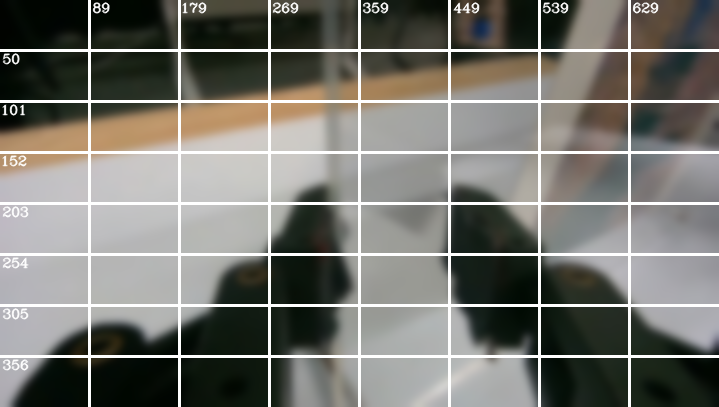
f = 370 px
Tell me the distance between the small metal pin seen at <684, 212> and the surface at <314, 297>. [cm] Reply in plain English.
Looks like 39.1 centimeters.

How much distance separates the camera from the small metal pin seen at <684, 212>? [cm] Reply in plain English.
About 32.6 centimeters from the camera.

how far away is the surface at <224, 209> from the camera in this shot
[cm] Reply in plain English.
It's roughly 25.7 centimeters from the lens.

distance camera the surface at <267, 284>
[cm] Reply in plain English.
That's 6.9 centimeters.

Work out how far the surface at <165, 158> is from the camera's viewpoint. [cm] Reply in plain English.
I'd say 28.6 centimeters.

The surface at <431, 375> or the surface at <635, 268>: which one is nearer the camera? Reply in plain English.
It's the surface at <431, 375>.

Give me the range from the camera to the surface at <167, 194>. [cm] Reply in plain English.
Somewhere near 26.0 centimeters.

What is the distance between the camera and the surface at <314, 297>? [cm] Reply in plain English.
The camera is 7.8 centimeters from the surface at <314, 297>.

